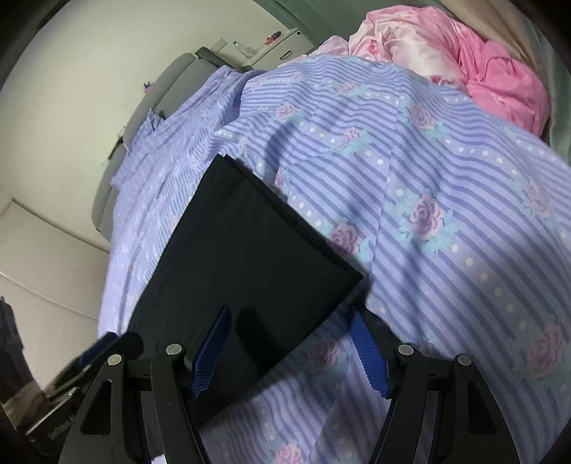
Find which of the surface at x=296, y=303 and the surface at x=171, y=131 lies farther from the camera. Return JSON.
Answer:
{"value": "surface at x=171, y=131"}
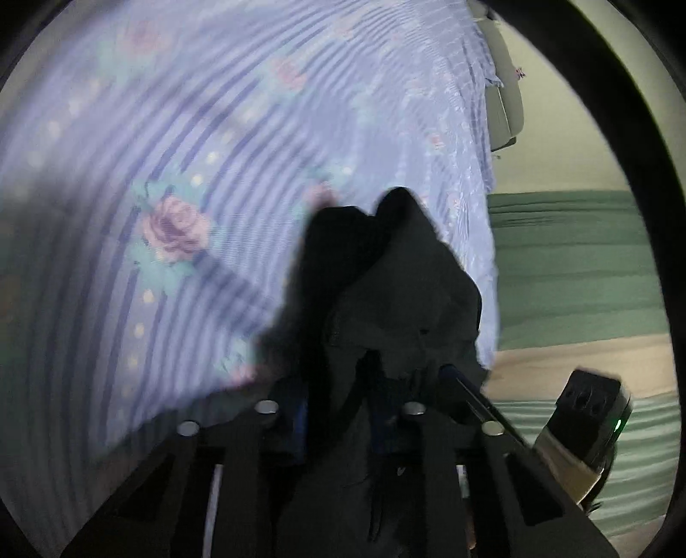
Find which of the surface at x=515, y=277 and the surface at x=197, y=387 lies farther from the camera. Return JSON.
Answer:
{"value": "surface at x=515, y=277"}
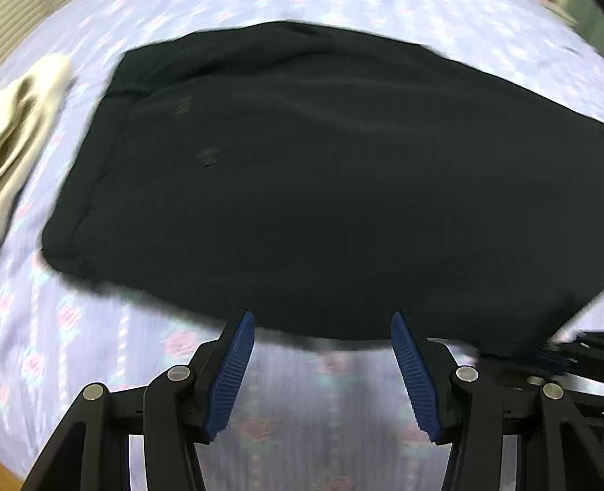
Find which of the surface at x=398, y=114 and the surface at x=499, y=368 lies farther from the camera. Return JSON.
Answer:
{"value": "surface at x=398, y=114"}
